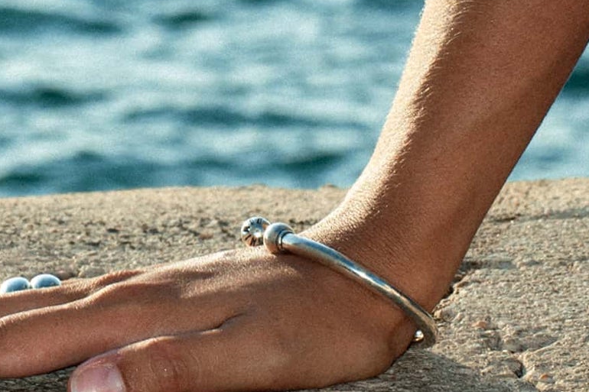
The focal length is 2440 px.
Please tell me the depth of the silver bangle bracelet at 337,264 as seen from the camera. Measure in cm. 64.8 cm
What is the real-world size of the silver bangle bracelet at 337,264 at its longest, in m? 0.060 m
